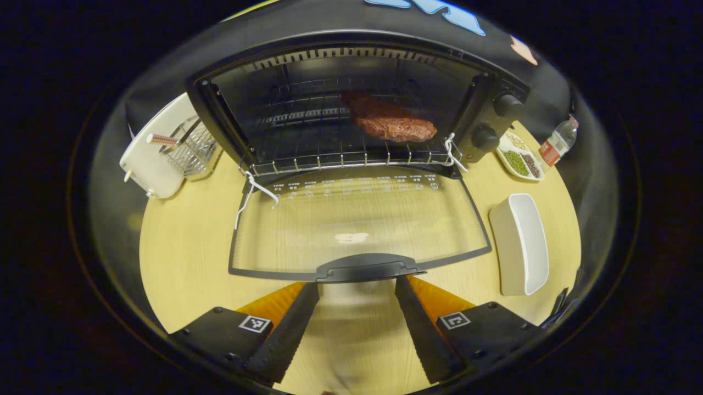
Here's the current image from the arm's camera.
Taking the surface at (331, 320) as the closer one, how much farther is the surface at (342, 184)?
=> 8.1cm
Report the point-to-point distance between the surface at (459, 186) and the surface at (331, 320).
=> 25.4cm
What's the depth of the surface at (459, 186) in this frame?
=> 22.0cm
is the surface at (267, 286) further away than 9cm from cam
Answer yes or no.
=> Yes
